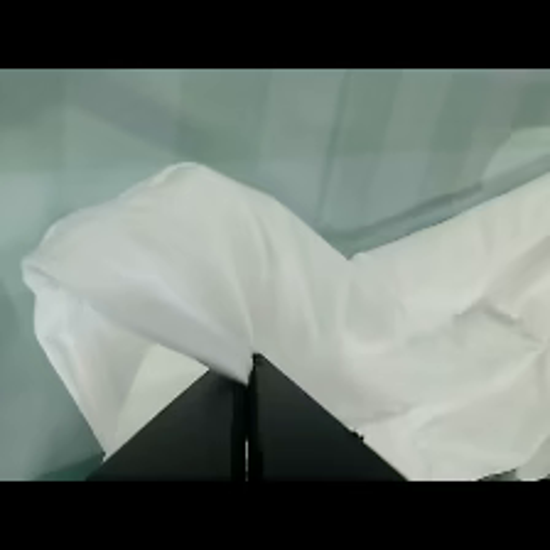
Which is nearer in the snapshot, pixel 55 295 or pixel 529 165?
pixel 55 295

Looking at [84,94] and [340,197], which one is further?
[340,197]

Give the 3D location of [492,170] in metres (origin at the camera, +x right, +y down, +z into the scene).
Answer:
(0.145, -0.070, 0.362)

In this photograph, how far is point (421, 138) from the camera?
0.301 m

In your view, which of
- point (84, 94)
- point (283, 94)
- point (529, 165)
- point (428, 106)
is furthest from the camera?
point (529, 165)

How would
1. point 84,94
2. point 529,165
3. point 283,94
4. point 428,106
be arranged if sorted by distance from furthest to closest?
1. point 529,165
2. point 428,106
3. point 283,94
4. point 84,94

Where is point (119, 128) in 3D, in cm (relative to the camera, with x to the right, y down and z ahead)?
(-4.5, -5.1, 19.2)

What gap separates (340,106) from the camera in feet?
0.833

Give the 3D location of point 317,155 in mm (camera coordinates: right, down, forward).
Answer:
(27, -56, 257)

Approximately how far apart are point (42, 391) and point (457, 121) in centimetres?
24.7

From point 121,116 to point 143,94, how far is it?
0.034 feet

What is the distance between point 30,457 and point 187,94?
14.5cm

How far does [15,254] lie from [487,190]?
289 mm

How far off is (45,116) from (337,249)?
159 millimetres

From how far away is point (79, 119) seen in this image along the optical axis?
0.598 feet

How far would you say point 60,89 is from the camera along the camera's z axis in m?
0.175

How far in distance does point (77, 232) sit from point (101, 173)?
2.2cm

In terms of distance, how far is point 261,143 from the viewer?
23.3 cm

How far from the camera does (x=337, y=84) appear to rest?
247 mm

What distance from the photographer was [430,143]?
30.8 centimetres

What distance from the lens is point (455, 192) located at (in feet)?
1.126

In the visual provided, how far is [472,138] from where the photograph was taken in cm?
33.3

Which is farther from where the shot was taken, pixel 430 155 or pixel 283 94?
pixel 430 155
